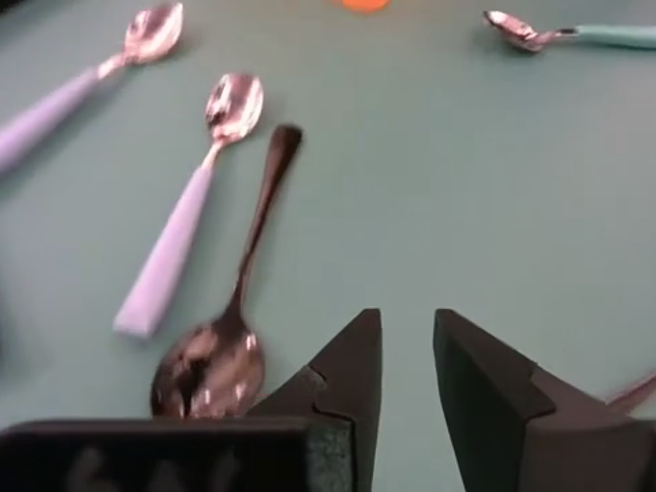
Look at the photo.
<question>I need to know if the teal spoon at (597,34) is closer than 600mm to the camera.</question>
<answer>Yes</answer>
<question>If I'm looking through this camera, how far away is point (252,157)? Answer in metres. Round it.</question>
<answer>0.24</answer>
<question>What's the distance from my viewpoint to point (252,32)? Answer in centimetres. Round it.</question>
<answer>29</answer>
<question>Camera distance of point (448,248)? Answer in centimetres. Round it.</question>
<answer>22</answer>
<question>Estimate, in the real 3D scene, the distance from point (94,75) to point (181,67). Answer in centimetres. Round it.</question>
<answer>5</answer>
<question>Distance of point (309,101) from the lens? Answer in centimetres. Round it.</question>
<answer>26</answer>
